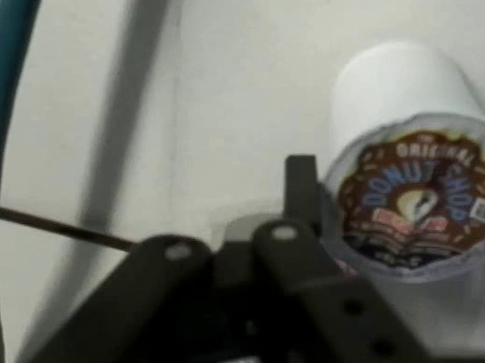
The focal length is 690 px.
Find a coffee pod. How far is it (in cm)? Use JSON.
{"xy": [427, 183], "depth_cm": 15.1}
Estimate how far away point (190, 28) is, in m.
0.19
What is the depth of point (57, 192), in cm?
22.4
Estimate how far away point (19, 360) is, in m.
0.28
